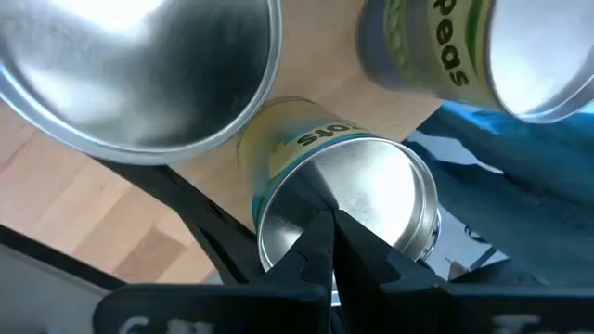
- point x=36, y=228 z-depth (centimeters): 31.1
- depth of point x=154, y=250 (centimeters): 34.2
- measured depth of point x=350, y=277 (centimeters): 7.6
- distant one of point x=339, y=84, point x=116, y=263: point x=116, y=263
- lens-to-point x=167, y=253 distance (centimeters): 34.7
